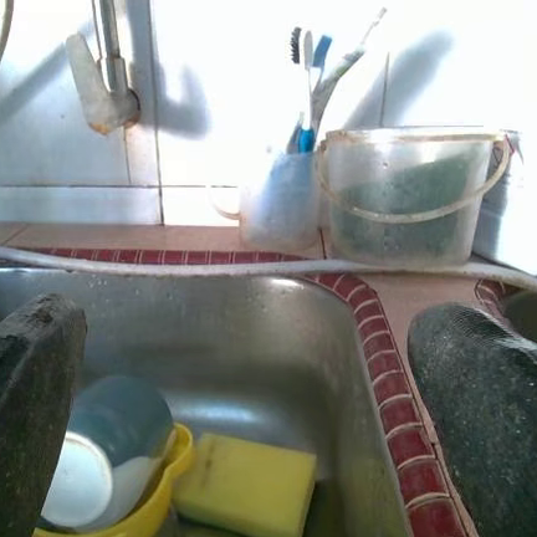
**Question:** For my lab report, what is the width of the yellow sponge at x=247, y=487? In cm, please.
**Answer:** Just about 9 cm.

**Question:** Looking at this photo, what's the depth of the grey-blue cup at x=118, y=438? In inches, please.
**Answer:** 11 in from the camera.

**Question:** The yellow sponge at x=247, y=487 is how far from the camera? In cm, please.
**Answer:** Approximately 34 cm.

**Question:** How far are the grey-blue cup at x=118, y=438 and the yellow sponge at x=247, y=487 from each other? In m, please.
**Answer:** My estimate is 0.11 m.

